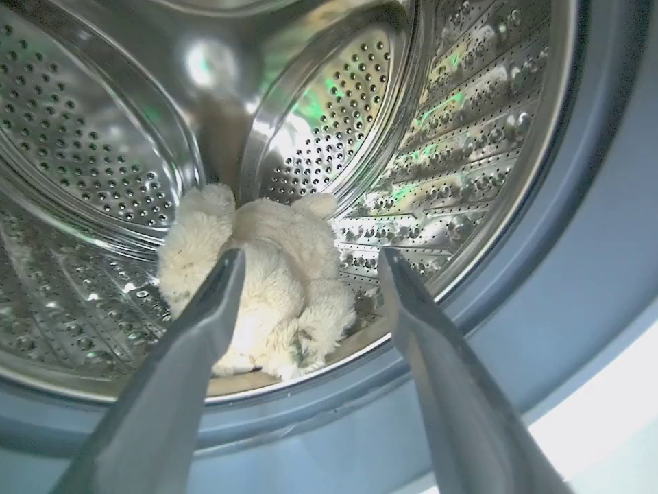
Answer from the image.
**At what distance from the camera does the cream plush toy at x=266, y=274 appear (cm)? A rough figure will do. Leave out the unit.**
28

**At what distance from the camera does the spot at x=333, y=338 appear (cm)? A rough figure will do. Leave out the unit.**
27

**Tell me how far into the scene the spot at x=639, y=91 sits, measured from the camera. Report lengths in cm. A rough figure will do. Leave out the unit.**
15

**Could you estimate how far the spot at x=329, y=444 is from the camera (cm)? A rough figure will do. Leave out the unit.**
22

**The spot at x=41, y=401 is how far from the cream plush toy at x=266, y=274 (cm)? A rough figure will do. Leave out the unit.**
16

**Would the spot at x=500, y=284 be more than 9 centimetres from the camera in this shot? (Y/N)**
Y

